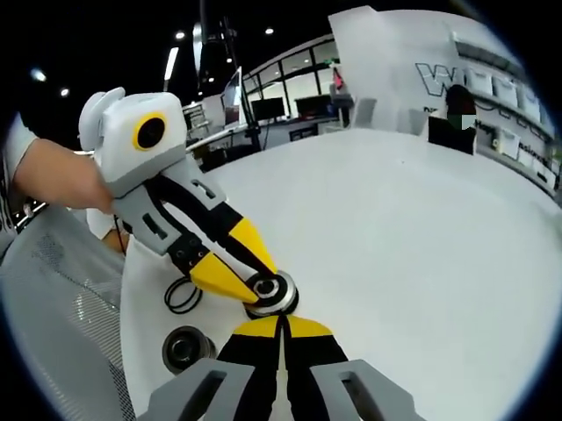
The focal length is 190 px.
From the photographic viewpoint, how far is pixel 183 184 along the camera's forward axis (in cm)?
12.5

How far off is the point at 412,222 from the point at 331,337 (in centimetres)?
18.7

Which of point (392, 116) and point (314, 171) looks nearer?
point (314, 171)

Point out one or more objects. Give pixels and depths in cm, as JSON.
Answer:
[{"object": "held metal wheel", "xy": [270, 291], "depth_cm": 13.0}]

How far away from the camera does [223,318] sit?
0.136 meters

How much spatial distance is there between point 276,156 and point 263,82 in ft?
13.757

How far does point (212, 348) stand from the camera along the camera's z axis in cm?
10.6

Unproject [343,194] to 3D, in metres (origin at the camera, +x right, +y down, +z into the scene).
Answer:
(0.094, -0.046, 0.274)

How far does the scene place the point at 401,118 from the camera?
55.07 inches

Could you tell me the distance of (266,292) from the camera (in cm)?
13.0

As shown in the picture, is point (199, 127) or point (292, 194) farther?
point (199, 127)

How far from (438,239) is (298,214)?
184 mm

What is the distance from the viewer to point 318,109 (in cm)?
243.3

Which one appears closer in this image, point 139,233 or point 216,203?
point 139,233

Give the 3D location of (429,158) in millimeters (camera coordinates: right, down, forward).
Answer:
(419, -188, 385)

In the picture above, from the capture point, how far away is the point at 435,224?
0.179 meters

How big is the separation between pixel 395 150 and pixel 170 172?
1.885 ft

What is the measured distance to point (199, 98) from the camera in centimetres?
334.3
